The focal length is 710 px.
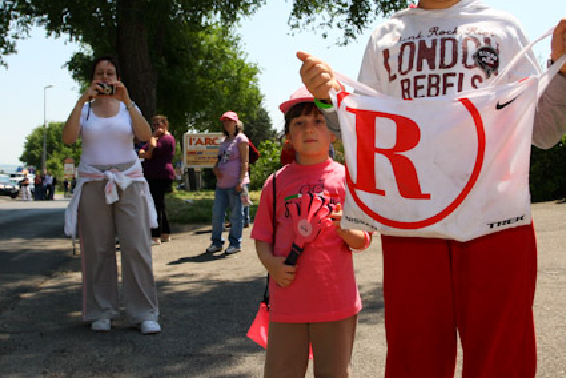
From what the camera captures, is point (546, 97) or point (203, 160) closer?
point (546, 97)

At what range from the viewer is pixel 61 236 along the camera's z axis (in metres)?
13.4

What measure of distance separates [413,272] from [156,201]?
8.80m

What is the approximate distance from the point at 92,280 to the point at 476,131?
3.92 m

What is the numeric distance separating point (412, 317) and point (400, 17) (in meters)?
0.97

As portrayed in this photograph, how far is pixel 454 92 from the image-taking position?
7.05 feet

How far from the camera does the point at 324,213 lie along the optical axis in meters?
2.87

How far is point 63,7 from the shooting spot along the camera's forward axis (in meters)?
13.0

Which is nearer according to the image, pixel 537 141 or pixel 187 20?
pixel 537 141

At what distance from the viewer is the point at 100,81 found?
5.22 metres

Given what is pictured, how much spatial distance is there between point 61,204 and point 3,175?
28.7 m

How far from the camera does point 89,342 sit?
493 centimetres

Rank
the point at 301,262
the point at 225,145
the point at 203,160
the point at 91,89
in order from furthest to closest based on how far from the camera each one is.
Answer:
the point at 203,160, the point at 225,145, the point at 91,89, the point at 301,262

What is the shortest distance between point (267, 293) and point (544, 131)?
1.34m

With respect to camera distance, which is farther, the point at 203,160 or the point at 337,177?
the point at 203,160

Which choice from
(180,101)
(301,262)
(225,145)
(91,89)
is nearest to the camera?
(301,262)

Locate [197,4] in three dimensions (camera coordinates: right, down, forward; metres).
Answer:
(-1.74, -3.75, 14.27)

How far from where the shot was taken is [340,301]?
9.26 feet

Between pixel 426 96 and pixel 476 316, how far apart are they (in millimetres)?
664

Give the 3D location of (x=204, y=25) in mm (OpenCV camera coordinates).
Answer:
(-2000, -4150, 17867)

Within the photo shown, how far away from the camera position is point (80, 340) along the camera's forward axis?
197 inches

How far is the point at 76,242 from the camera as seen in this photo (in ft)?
38.6

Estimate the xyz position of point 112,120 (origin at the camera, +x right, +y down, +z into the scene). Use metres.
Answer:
(-1.30, -0.52, 5.38)
